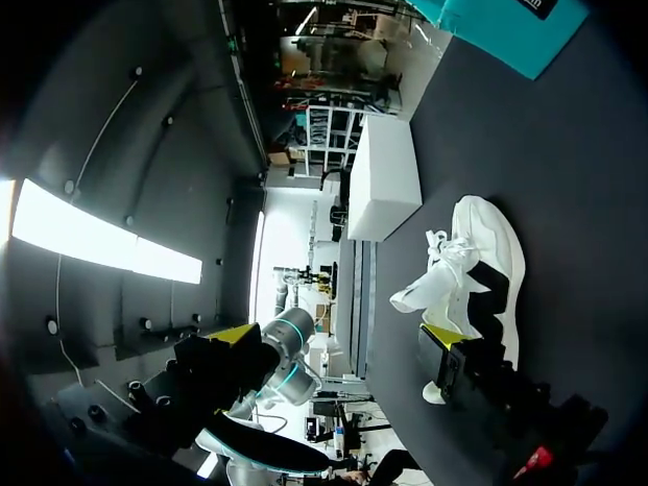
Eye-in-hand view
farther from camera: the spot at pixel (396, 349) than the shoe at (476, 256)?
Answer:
Yep
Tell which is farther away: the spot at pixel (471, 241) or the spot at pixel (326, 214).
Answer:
The spot at pixel (326, 214)
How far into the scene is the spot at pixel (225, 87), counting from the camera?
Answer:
2.76 metres
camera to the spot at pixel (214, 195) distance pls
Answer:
4.11 metres
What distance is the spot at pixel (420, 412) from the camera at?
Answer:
0.37 metres
